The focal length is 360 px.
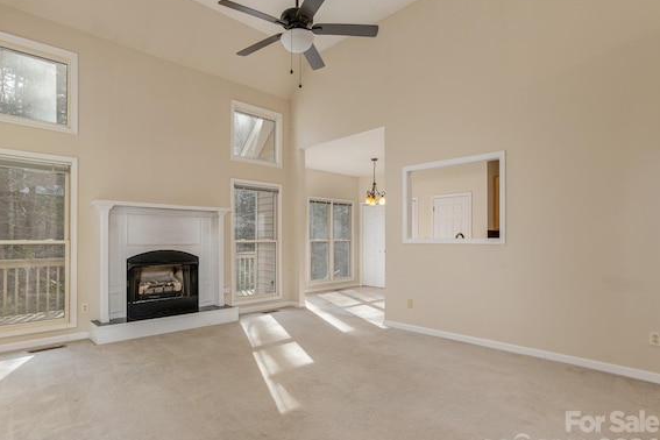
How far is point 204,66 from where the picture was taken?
5.43 metres

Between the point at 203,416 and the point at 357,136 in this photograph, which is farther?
the point at 357,136

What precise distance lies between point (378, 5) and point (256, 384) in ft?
16.0

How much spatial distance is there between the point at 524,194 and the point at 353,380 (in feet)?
8.64

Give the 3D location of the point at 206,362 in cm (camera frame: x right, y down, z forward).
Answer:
(-123, 142, 348)

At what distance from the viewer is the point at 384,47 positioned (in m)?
5.21

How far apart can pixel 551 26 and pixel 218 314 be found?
5.23m

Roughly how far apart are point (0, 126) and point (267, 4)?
3.40 m

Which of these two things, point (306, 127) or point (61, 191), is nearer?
point (61, 191)

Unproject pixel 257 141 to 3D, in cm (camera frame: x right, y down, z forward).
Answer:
(-128, -137, 632)

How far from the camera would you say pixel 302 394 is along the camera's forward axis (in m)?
2.78

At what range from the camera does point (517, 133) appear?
13.1 feet

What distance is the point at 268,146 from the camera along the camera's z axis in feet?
21.3

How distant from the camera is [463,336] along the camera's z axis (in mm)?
4329

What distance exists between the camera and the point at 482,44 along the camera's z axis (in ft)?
14.1

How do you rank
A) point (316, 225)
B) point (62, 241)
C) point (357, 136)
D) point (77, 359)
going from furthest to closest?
point (316, 225) > point (357, 136) > point (62, 241) > point (77, 359)

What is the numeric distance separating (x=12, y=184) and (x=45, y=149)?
1.71ft

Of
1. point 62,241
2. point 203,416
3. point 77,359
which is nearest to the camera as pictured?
point 203,416

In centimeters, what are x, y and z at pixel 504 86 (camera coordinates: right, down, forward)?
(191, -146, 410)

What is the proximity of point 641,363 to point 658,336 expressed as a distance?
0.90 ft

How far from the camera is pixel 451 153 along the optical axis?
451cm

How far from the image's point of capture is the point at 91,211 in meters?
4.29
